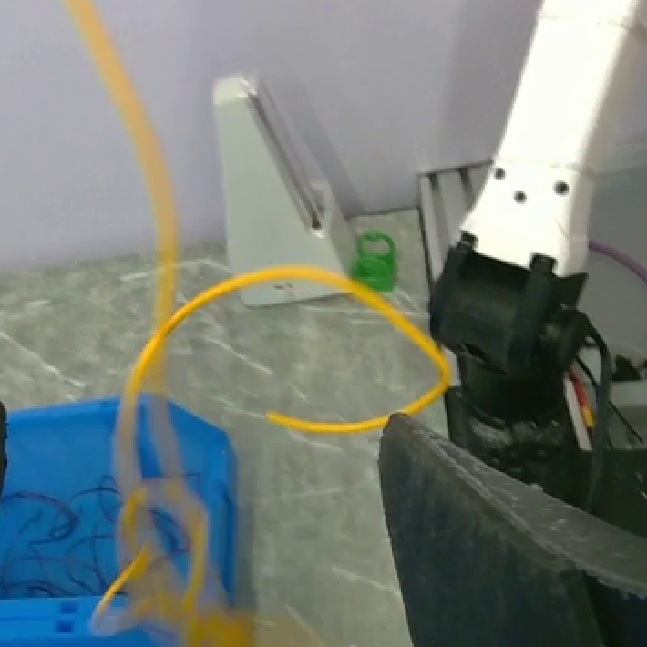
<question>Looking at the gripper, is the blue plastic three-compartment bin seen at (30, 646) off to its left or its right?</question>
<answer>left</answer>
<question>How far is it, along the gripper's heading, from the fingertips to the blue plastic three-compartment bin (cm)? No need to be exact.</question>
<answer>4</answer>
